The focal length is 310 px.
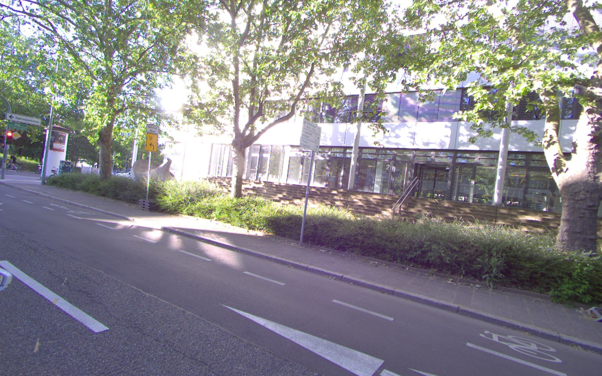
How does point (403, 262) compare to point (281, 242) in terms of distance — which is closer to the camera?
point (403, 262)

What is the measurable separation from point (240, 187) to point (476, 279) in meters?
8.29

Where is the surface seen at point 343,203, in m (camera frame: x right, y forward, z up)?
(2.22, 16.58, -0.38)

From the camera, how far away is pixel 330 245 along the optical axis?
29.5 feet

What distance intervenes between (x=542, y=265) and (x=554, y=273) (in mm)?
240

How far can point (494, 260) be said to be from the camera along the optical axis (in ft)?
21.5

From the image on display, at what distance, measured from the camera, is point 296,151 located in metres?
25.8

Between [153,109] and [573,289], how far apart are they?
21085 mm

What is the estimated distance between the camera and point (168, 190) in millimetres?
13144

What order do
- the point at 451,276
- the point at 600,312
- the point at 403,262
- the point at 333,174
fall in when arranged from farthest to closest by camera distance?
the point at 333,174 > the point at 403,262 > the point at 451,276 > the point at 600,312

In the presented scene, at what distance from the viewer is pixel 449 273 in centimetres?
730

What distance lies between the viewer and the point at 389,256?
8.14 metres

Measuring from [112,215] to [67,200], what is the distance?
445 centimetres

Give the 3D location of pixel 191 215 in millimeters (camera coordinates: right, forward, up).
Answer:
(-4426, 12321, -713)

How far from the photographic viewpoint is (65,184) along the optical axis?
18291 mm

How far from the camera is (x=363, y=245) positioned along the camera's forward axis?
857cm

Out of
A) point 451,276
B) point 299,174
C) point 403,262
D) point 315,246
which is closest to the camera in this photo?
point 451,276

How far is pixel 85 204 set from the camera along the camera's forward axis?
1311 cm

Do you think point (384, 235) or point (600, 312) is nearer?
point (600, 312)

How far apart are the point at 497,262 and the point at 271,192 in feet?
47.4

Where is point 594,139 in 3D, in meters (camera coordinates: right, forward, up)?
(6.19, 6.56, 1.15)

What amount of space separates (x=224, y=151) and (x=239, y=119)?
62.3 feet

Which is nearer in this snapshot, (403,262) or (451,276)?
(451,276)
